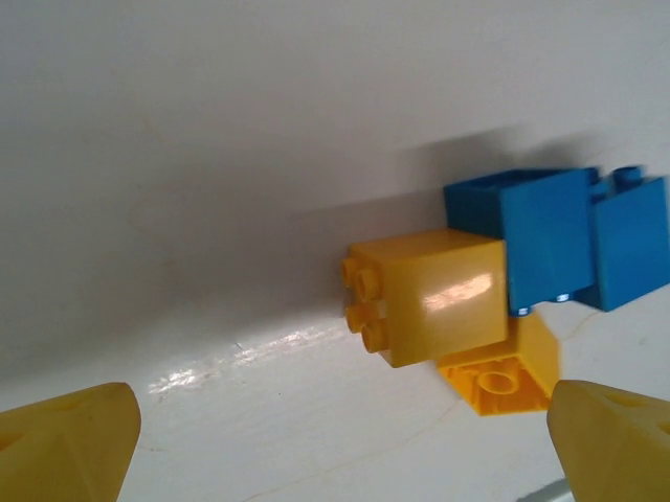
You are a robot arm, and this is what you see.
With x counting up from the image's left edge, would assigning the yellow lego at (429, 290)'s x to the studded blue brick at (531, 208) by mistake give an x that is too large or too small?

Too small

Facing the camera, which way do I nudge the studded blue brick at (531, 208) so it gets nearer the yellow lego at (429, 290), my left or right?

Right

